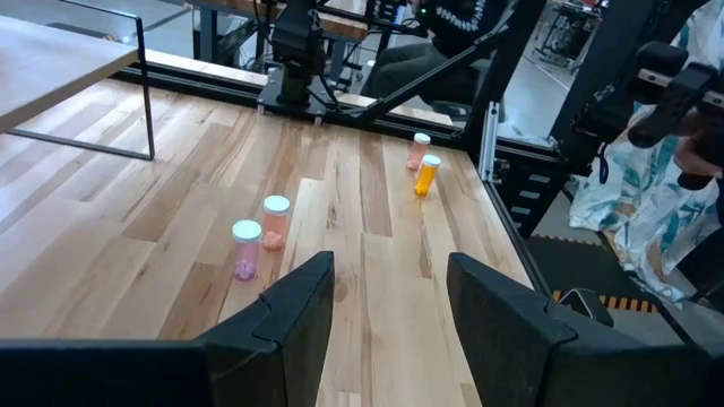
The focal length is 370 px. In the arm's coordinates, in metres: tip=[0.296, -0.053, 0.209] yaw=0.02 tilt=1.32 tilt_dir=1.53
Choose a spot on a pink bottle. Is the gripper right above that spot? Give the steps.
Pink bottle: at (247, 230)
Spot straight below the gripper: below the image
Gap right in the image ≈ -0.087 m
Gap up in the image ≈ 0.190 m
Image right, in the arm's axes = (cos(yaw), sin(yaw)) = (cos(0.02), sin(0.02)) = (1.000, 0.020)
Image up, in the arm's axes = (-sin(yaw), cos(yaw)) = (-0.020, 1.000)
Move = gap right × image right + gap up × image up = -0.087 × (1.000, 0.020) + 0.190 × (-0.020, 1.000) = (-0.091, 0.188) m
New position = tip + move = (0.296, -0.053) + (-0.091, 0.188) = (0.205, 0.135) m
Length of the move = √((-0.091)² + 0.188²) = 0.209 m
Lined up (within 0.02 m)? 0.209 ≥ 0.02, so no
